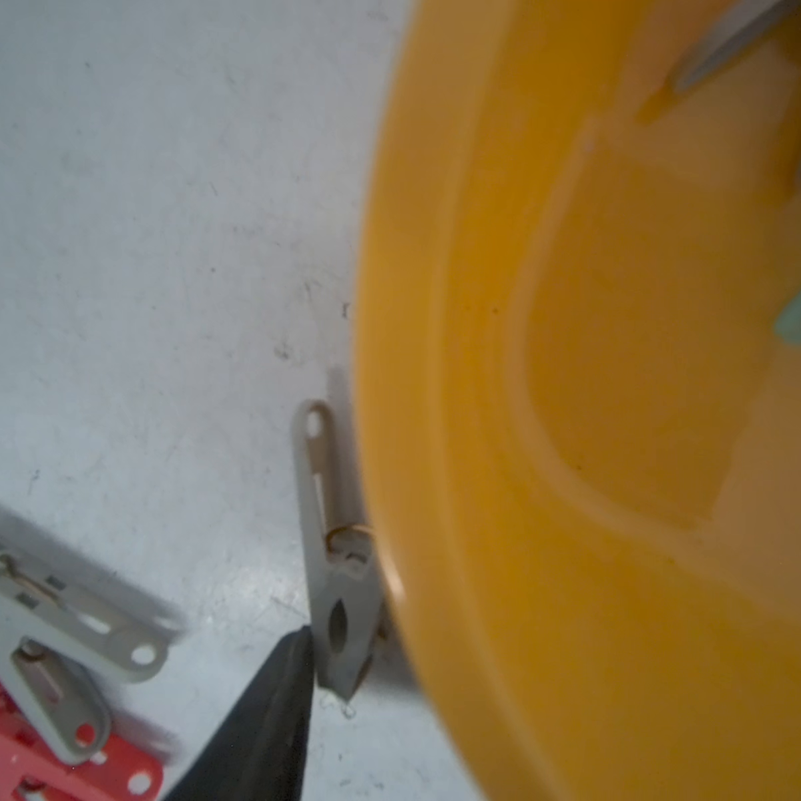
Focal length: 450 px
How far does the hand need to go straight ahead to be even with the grey clothespin @ (41, 627)? Answer: Approximately 0.3 inches.
how far left or right do the fingers have to go to be in line with the grey clothespin @ (41, 627) Answer: Left: 3.4 inches.
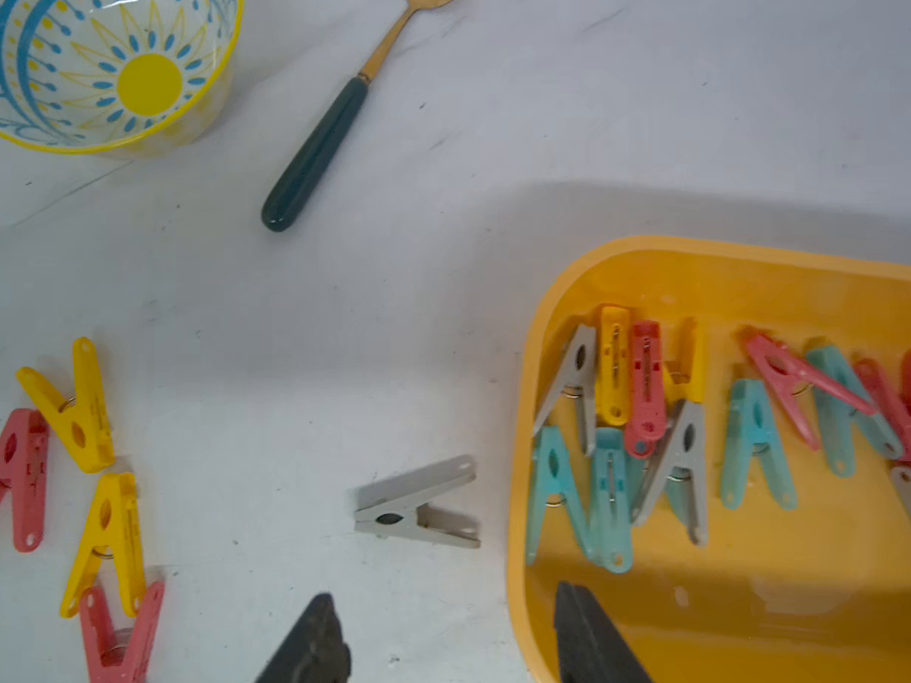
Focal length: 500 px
How far does the hand need to go straight ahead to be even with the shallow yellow plastic tub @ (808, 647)? Answer: Approximately 2.9 inches.
how far left or right do the fingers have to go to be in line with the red clothespin @ (15, 471) Answer: Left: 7.0 inches.
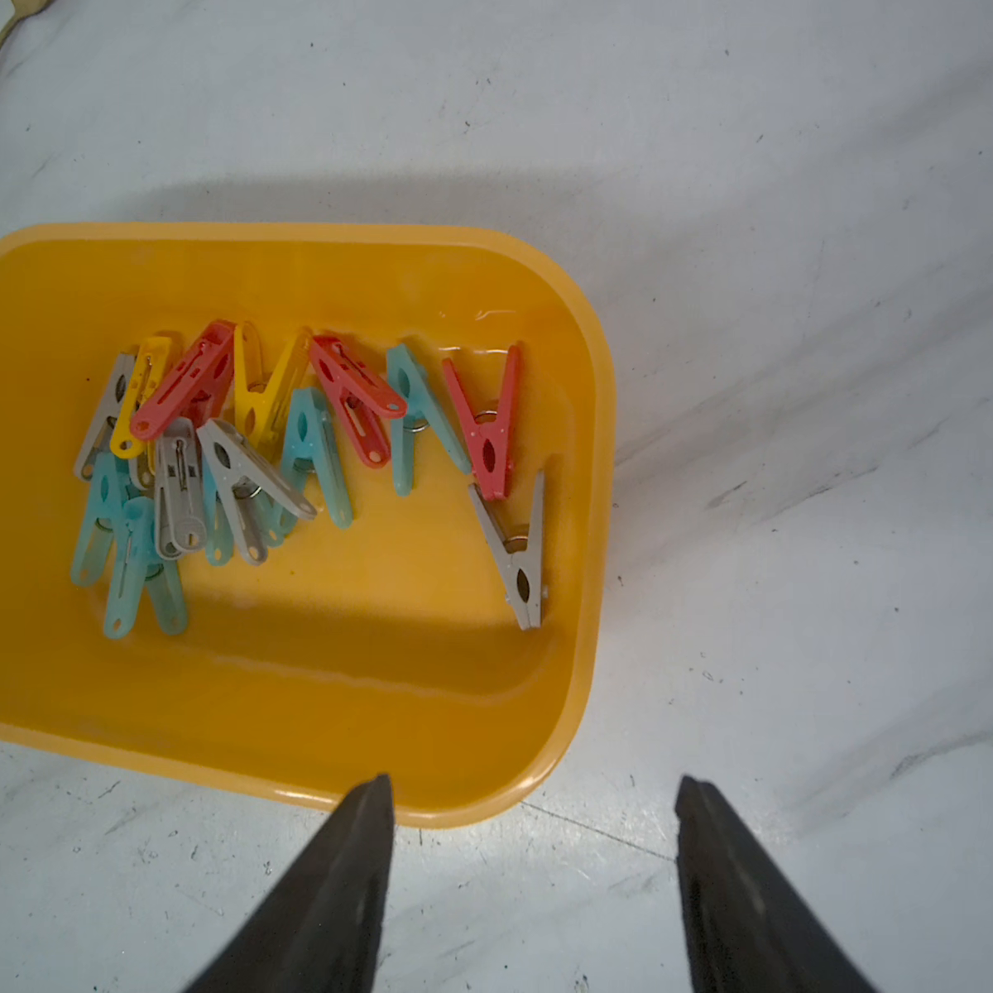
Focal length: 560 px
How far does the hand need to go straight ahead to be even with the yellow box @ (352, 659)? Answer: Approximately 4.6 inches.
how far left or right do the fingers have to go to be in line with the yellow box @ (352, 659) Answer: Left: 3.1 inches.
